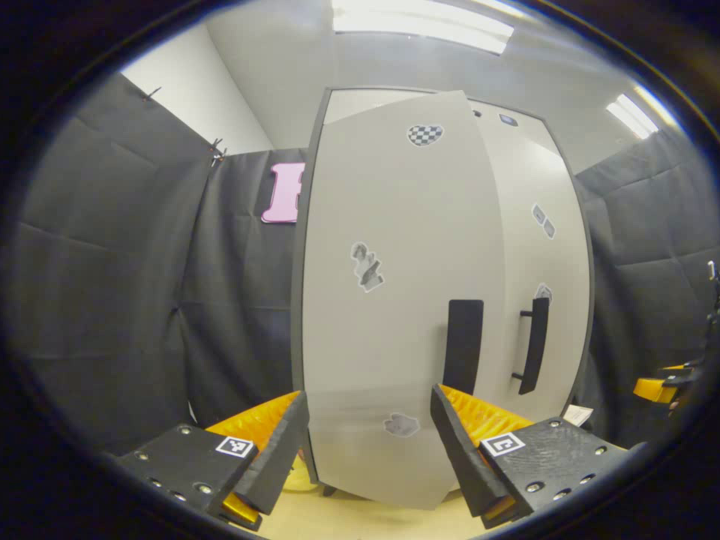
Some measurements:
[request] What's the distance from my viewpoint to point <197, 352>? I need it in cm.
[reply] 75.5cm
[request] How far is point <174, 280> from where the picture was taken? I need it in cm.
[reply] 78.1cm
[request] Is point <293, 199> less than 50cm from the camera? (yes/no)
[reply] no
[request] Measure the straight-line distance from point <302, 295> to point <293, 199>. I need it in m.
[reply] 0.779m
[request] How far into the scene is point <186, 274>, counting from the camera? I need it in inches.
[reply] 33.2in
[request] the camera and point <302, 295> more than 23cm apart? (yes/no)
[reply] yes
